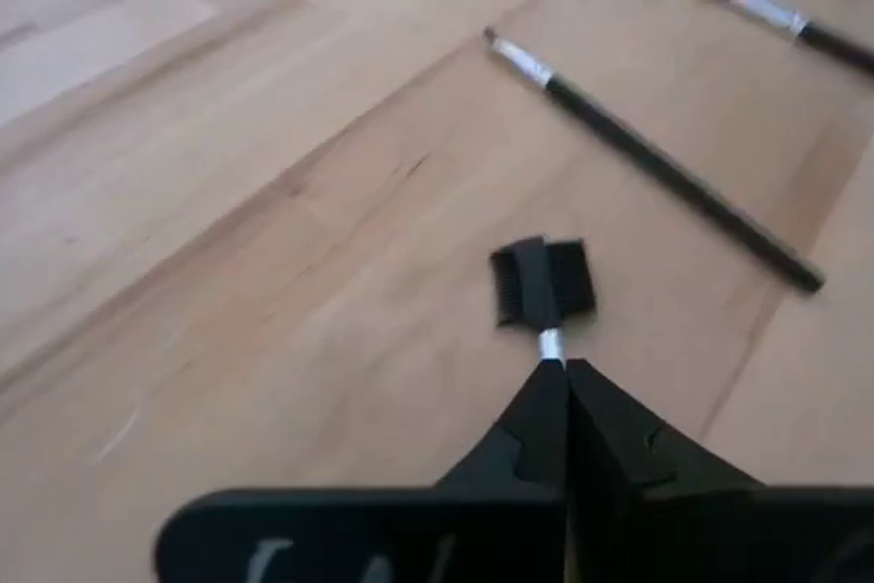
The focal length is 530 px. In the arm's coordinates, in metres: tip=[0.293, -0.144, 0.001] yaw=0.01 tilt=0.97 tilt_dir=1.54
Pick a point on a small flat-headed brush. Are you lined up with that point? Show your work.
Small flat-headed brush: pixel (543, 284)
Where the gripper would land, going straight down: (558, 410)
Offset right in the image ≈ -0.004 m
Offset up in the image ≈ 0.030 m
Image right, in the arm's axes = (cos(yaw), sin(yaw)) = (cos(0.01), sin(0.01)) = (1.000, 0.010)
Image up, in the arm's axes = (-sin(yaw), cos(yaw)) = (-0.010, 1.000)
Move = offset right × image right + offset up × image up = -0.004 × (1.000, 0.010) + 0.030 × (-0.010, 1.000) = (-0.004, 0.030) m
Goal = tip + move = (0.293, -0.144) + (-0.004, 0.030) = (0.289, -0.114) m
Distance to move = √((-0.004)² + 0.030²) = 0.030 m
Lined up (within 0.02 m)? 0.030 ≥ 0.02, so no
